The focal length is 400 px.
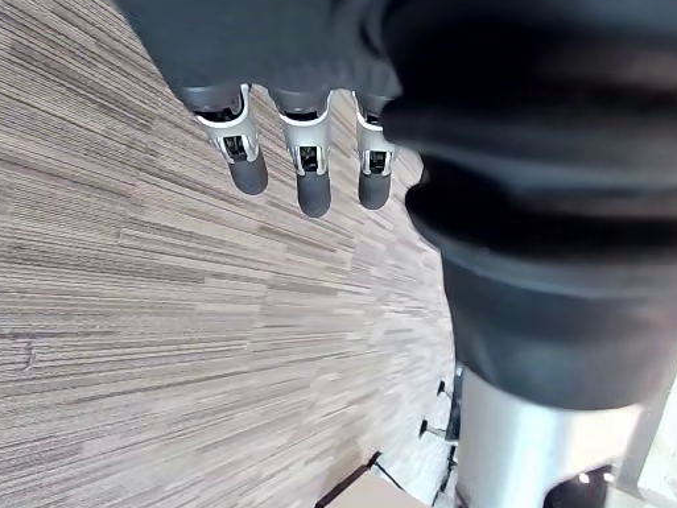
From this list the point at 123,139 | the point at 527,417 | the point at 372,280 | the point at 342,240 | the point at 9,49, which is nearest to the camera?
the point at 527,417

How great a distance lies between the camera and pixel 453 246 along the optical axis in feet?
0.21

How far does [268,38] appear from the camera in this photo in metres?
0.08

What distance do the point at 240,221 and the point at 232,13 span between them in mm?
872

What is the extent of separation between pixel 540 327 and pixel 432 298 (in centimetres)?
252.7

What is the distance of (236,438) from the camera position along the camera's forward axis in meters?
1.16

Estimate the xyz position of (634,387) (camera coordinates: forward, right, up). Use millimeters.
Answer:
(60, 47, -21)

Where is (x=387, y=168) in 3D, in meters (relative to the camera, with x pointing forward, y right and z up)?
(0.163, 0.020, 0.035)

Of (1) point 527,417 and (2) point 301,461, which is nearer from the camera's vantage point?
(1) point 527,417

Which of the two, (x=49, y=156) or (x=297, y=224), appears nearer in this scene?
(x=49, y=156)

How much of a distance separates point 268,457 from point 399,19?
1.50 m

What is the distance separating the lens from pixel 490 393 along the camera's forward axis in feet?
0.24

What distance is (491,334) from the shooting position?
0.221 feet

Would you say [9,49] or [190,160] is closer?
[9,49]

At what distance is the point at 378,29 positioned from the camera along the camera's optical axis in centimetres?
6.9

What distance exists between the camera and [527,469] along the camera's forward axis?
79 mm

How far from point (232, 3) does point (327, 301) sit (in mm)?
1321

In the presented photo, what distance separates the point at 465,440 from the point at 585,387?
42mm

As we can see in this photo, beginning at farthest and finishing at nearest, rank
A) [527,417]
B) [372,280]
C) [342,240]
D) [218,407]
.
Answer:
[372,280]
[342,240]
[218,407]
[527,417]

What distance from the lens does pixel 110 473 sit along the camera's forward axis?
830mm

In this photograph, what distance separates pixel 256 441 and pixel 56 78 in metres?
1.08

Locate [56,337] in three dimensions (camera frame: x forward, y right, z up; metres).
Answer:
(0.668, -0.451, -0.134)

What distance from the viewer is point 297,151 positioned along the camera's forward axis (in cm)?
15.2
